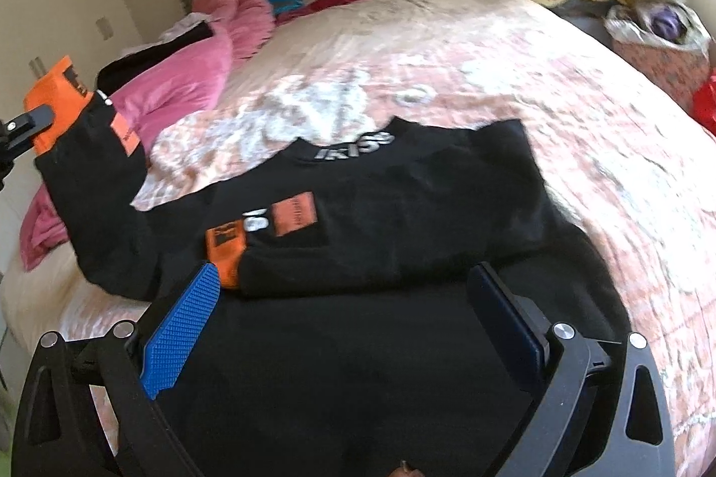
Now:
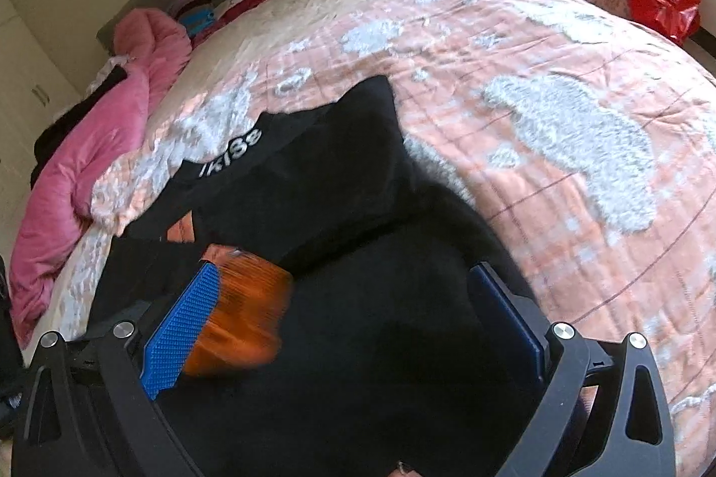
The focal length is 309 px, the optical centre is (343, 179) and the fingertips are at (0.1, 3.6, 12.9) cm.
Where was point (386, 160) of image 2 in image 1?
[534, 196]
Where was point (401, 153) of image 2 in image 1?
[544, 194]
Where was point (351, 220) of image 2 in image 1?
[502, 240]
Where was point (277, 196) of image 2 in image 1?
[420, 202]
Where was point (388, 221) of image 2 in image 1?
[537, 248]
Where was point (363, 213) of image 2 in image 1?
[514, 236]
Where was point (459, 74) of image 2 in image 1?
[576, 138]
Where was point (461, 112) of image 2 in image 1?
[579, 172]
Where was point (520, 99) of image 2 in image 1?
[623, 174]
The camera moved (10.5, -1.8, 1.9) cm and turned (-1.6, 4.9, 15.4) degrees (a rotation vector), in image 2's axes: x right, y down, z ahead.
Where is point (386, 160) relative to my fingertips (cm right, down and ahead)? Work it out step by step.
Match in image 1: (534, 196)
Lens distortion: too large to triangulate
Depth by eye ≈ 20.8 cm
Right of the camera = (x − centre x) × depth ÷ focal length = (386 − 343) × 20.8 ÷ 309 = 2.9 cm
Down from the camera = (y − centre y) × depth ÷ focal length = (160 − 179) × 20.8 ÷ 309 = -1.3 cm
From the fingertips = (right, down, depth) − fingertips = (2.9, -1.3, 20.8) − (0.1, 3.6, 12.9) = (2.8, -4.9, 7.9) cm
Would the fingertips close on that exact spot? no
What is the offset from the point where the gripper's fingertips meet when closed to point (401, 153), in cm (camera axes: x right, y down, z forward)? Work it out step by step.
Match in image 1: (544, 194)
Lens distortion: too large to triangulate
Depth by eye ≈ 20.6 cm
Right of the camera = (x − centre x) × depth ÷ focal length = (401 − 343) × 20.6 ÷ 309 = 3.9 cm
Down from the camera = (y − centre y) × depth ÷ focal length = (153 − 179) × 20.6 ÷ 309 = -1.7 cm
From the fingertips = (right, down, depth) − fingertips = (3.9, -1.7, 20.6) − (0.1, 3.6, 12.9) = (3.8, -5.3, 7.7) cm
Would the fingertips close on that exact spot? no
